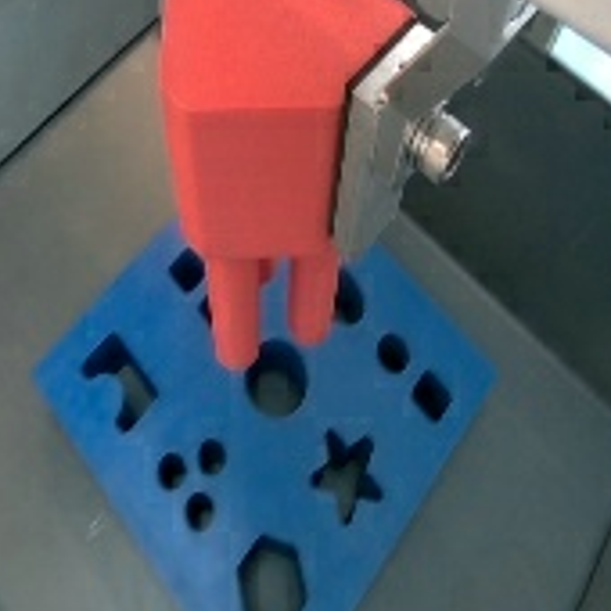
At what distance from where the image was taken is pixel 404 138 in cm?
10.9

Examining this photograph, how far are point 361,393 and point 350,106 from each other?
291mm

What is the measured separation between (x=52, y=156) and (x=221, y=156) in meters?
0.433

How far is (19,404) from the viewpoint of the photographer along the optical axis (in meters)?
0.414

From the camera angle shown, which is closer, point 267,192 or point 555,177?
point 267,192

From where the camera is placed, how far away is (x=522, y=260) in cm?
44.7

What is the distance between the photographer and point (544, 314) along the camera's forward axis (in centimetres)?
45.6

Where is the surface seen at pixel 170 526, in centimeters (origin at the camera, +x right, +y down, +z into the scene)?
(-8.4, 10.3, 35.1)

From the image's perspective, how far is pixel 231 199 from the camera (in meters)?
0.125

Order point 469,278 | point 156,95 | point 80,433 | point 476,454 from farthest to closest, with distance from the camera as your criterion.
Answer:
1. point 156,95
2. point 469,278
3. point 476,454
4. point 80,433

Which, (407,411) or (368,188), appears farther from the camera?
(407,411)

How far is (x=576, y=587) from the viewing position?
414 millimetres

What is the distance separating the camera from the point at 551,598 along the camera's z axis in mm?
410

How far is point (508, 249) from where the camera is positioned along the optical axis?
0.451 meters

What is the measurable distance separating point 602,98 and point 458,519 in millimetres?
232

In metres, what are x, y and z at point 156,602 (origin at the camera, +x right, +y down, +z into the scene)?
(-0.101, 0.150, 0.383)

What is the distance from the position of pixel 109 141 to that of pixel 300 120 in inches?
17.06

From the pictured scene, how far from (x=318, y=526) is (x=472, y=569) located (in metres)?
0.123

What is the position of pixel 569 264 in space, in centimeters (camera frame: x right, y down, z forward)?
(18.9, -2.3, 42.2)

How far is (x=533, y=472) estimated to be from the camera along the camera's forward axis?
43.6cm

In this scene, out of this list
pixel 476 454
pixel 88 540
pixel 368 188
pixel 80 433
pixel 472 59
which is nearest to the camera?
pixel 472 59

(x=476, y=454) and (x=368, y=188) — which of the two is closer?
(x=368, y=188)

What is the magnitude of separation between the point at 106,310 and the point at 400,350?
0.694 ft
